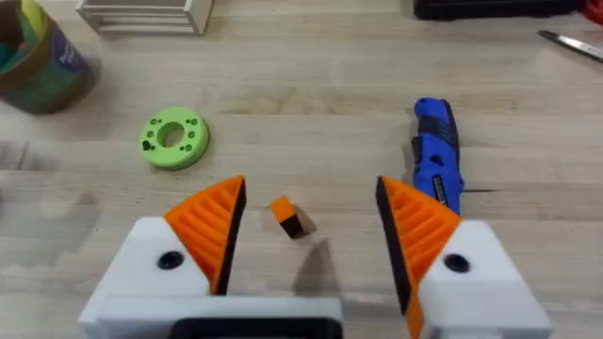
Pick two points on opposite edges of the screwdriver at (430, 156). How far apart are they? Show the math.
Physical size ≈ 5.0 cm
Edge pixels: (414, 156), (459, 156)
Size in pixels = 459 - 414 = 45 px
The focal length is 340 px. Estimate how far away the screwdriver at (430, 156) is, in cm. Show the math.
Distance from the camera = focal length × physical size / size in pixels = 340 × 5.0 / 45 = 37.8 cm
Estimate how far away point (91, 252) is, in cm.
42.6
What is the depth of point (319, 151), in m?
0.451
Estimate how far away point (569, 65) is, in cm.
46.5
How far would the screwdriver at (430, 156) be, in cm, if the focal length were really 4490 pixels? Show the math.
Distance from the camera = focal length × physical size / size in pixels = 4490 × 5.0 / 45 = 498.9 cm
